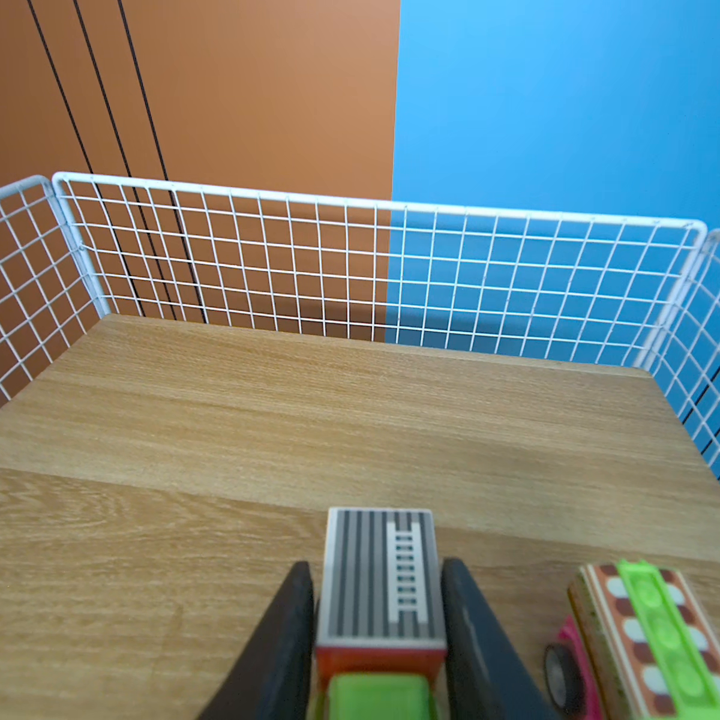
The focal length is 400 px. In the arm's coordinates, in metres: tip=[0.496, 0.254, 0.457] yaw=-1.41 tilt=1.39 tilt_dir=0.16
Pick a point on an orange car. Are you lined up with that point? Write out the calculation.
Orange car: at (379, 580)
Spot straight below the gripper: (372, 578)
Error right in the picture: about 0.001 m
Error up in the picture: about -0.004 m
Picture right, in the arm's axes = (cos(yaw), sin(yaw)) = (cos(-1.41), sin(-1.41)) = (0.160, -0.987)
Picture up, in the arm's axes = (-sin(yaw), cos(yaw)) = (0.987, 0.160)
Move = error right * picture right + error up * picture up = 0.001 * (0.160, -0.987) + (-0.004) * (0.987, 0.160) = (-0.004, -0.002) m
New position = tip + move = (0.496, 0.254) + (-0.004, -0.002) = (0.492, 0.252) m
Distance to move = sqrt((-0.004)^2 + (-0.002)^2) = 0.004 m
Lined up (within 0.02 m)? 0.004 < 0.02, so yes
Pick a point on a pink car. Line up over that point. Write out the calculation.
Pink car: at (584, 680)
Spot straight below the gripper: (372, 578)
Error right in the picture: about 0.048 m
Error up in the picture: about -0.014 m
Picture right, in the arm's axes = (cos(yaw), sin(yaw)) = (cos(-1.41), sin(-1.41)) = (0.160, -0.987)
Picture up, in the arm's axes = (-sin(yaw), cos(yaw)) = (0.987, 0.160)
Move = error right * picture right + error up * picture up = 0.048 * (0.160, -0.987) + (-0.014) * (0.987, 0.160) = (-0.006, -0.050) m
New position = tip + move = (0.496, 0.254) + (-0.006, -0.050) = (0.490, 0.204) m
Distance to move = sqrt((-0.006)^2 + (-0.050)^2) = 0.050 m
Lined up before the move (within 0.02 m)? 0.050 >= 0.02, so no
